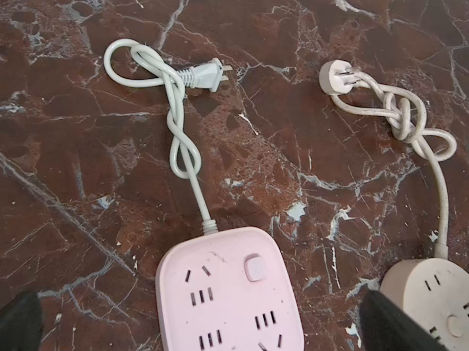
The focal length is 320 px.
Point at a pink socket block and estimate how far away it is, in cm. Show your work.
Position in the image: (230, 324)
Edges: (162, 334), (295, 301)
Apparent size = √((295 − 162)² + (334 − 301)²) = 137 px
Actual size ≈ 9.9 cm
Depth = focal length × actual size / apparent size = 320 × 9.9 / 137 = 23.1 cm
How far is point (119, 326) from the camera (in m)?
0.227
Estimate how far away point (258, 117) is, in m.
0.330
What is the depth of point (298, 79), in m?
0.365
